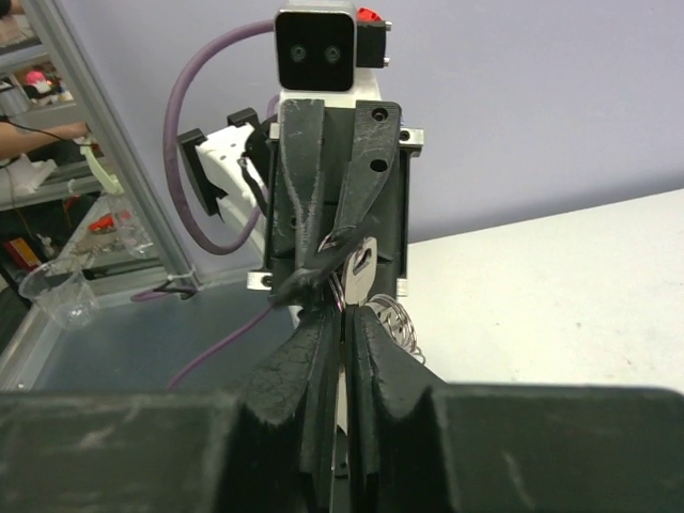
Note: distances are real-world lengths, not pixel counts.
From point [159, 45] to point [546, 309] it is 590 millimeters.
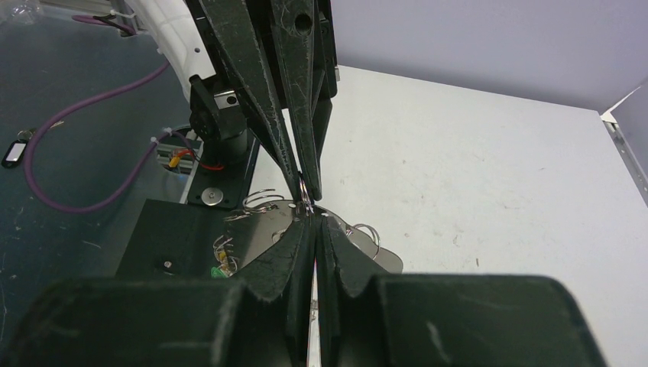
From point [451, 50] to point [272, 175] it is 445 millimeters.
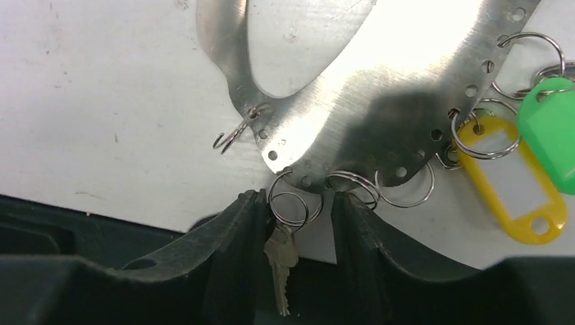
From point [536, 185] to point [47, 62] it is 221 millimeters.
